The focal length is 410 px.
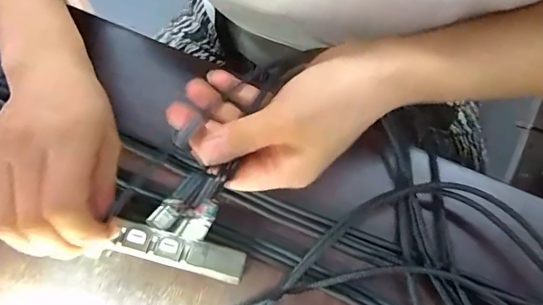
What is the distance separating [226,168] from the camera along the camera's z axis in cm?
23.7

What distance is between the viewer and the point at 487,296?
263mm

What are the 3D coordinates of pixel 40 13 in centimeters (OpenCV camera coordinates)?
(-15.1, -9.1, 25.7)

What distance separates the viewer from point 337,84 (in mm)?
217

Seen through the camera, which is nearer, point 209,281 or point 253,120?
point 253,120

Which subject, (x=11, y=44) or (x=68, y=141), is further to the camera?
(x=11, y=44)

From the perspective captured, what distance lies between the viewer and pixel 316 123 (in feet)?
0.712

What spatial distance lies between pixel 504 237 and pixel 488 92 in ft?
0.343

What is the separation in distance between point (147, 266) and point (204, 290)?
4.2cm

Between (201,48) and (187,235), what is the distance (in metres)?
0.334

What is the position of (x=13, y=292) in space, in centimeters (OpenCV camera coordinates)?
(-17.5, 9.4, 28.0)

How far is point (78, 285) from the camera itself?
0.915 feet

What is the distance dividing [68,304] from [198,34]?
1.103ft

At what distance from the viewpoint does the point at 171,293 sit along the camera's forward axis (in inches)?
10.83

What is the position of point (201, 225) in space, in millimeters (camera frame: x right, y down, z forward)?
(-37, 38, 220)

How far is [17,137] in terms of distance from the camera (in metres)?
0.208

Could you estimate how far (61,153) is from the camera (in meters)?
0.206

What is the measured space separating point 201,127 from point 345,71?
8.7cm

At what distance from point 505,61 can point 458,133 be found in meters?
0.296

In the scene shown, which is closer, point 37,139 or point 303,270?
point 37,139

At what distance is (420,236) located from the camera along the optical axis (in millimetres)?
275
